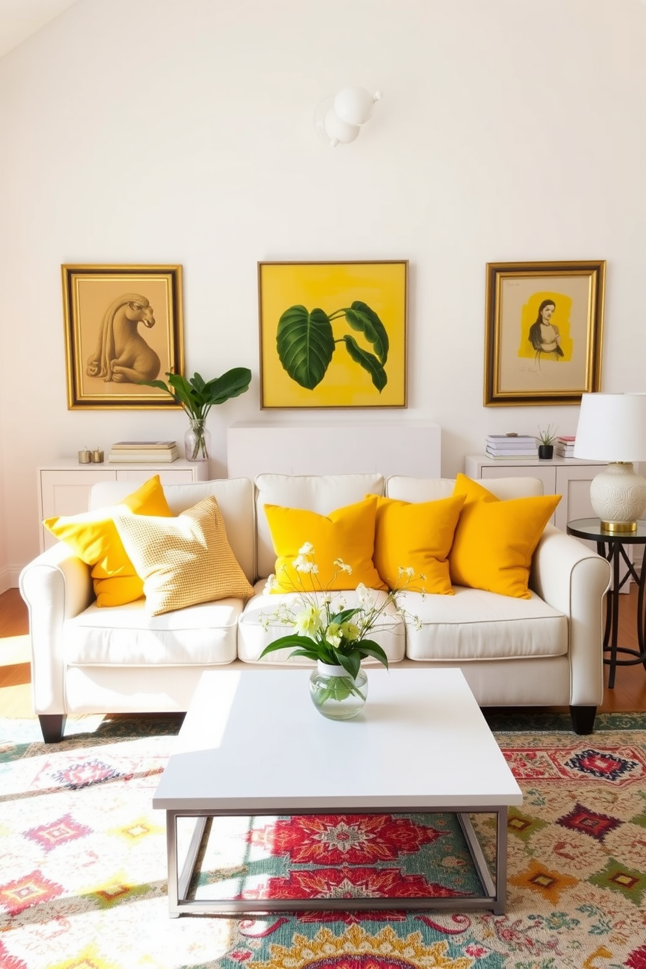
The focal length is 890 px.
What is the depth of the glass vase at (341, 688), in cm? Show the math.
Edge pixels: (338, 666), (338, 720)
Real size ≈ 15.0 cm
Size in the image = 720 - 666 = 54 px
Distance from the camera = focal length * real size / size in the image = 890 * 15.0 / 54 = 247.2 cm
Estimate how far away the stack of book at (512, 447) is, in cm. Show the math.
Edge pixels: (485, 446), (538, 445)
Real size ≈ 30.5 cm
Size in the image = sqrt((538 - 485)^2 + (446 - 445)^2) = 53 px
Distance from the camera = focal length * real size / size in the image = 890 * 30.5 / 53 = 512.2 cm
